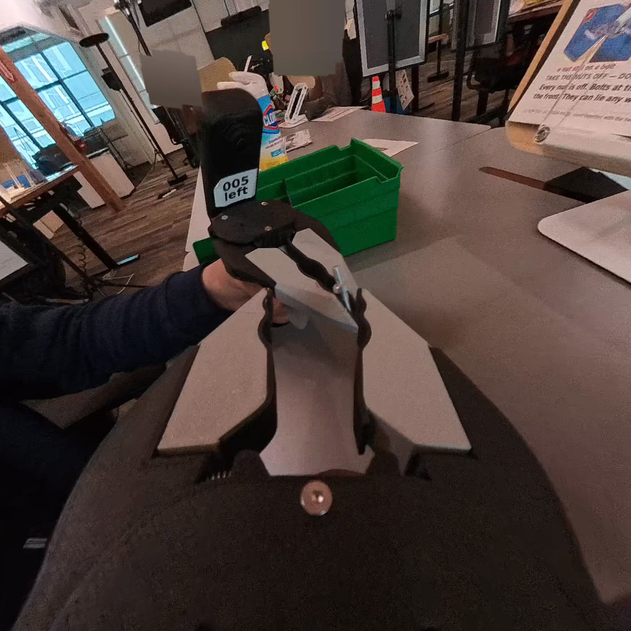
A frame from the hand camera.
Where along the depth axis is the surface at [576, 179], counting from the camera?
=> approximately 38.2 centimetres
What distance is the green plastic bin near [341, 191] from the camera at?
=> approximately 32.4 centimetres
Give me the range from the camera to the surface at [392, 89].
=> approximately 107.0 centimetres
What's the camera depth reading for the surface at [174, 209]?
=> approximately 372.7 centimetres
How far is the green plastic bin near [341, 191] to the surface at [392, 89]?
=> approximately 110.3 centimetres
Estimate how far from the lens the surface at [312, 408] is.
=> approximately 24.7 centimetres
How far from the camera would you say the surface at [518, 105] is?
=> approximately 27.1 centimetres
